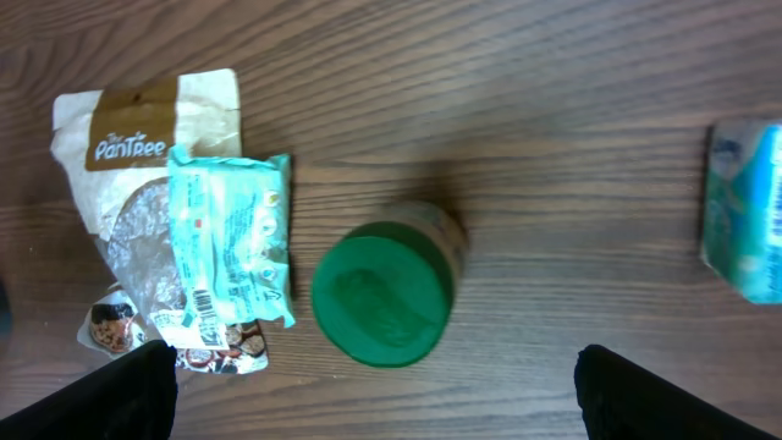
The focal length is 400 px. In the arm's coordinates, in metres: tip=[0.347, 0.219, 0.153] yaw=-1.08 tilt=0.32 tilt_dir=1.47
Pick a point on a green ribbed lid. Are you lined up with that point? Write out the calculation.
Green ribbed lid: at (384, 281)
Going straight down, the gripper lands at: (445, 241)
Gap right in the picture: about -0.023 m
Gap up in the picture: about -0.014 m
Picture right, in the arm's axes = (cos(yaw), sin(yaw)) = (cos(-1.08), sin(-1.08)) = (0.471, -0.882)
Picture up, in the arm's axes = (-sin(yaw), cos(yaw)) = (0.882, 0.471)
Move = gap right * picture right + gap up * picture up = -0.023 * (0.471, -0.882) + (-0.014) * (0.882, 0.471) = (-0.023, 0.014) m
Target = tip + move = (0.347, 0.219) + (-0.023, 0.014) = (0.324, 0.233) m
Length of the move = sqrt((-0.023)^2 + 0.014^2) = 0.027 m
Lined up (within 0.02 m)? 0.027 >= 0.02, so no
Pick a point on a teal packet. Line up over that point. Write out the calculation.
Teal packet: at (226, 191)
Going straight down, the gripper lands at: (445, 241)
Gap right in the picture: about -0.136 m
Gap up in the picture: about 0.014 m
Picture right, in the arm's axes = (cos(yaw), sin(yaw)) = (cos(-1.08), sin(-1.08)) = (0.471, -0.882)
Picture up, in the arm's axes = (-sin(yaw), cos(yaw)) = (0.882, 0.471)
Move = gap right * picture right + gap up * picture up = -0.136 * (0.471, -0.882) + 0.014 * (0.882, 0.471) = (-0.052, 0.127) m
Target = tip + move = (0.347, 0.219) + (-0.052, 0.127) = (0.295, 0.346) m
Length of the move = sqrt((-0.052)^2 + 0.127^2) = 0.137 m
Lined up before the move (within 0.02 m)? 0.137 >= 0.02, so no
